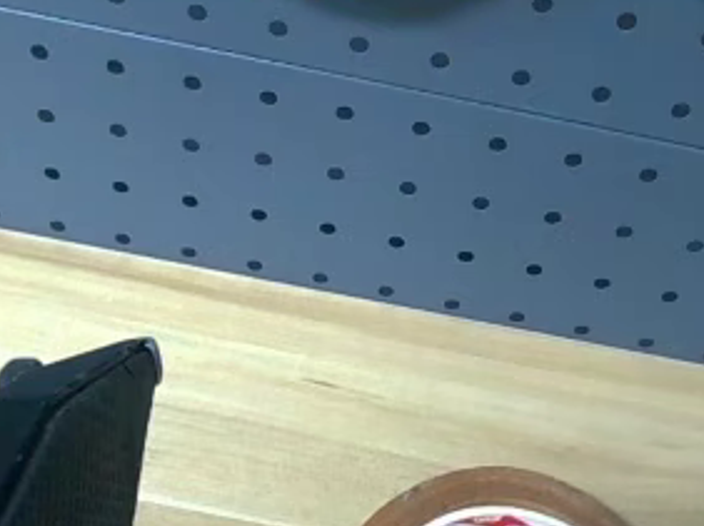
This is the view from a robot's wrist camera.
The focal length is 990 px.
The spot at (592,108) from the spot at (675,155), distance? [mm] Reply in plain English.
Answer: The actual distance between the spot at (592,108) and the spot at (675,155) is close to 32mm.
please estimate depth for the spot at (592,108)
[mm] Reply in plain English.
Answer: The distance between the lens and the spot at (592,108) is 292mm.
From the camera, how far is the spot at (203,524)? [mm] Reply in plain English.
Answer: The spot at (203,524) lies at roughly 283mm from the camera.
Is the spot at (675,155) more than 140mm from where the picture was taken? Write 1 for yes and 0 for no.
Answer: 1
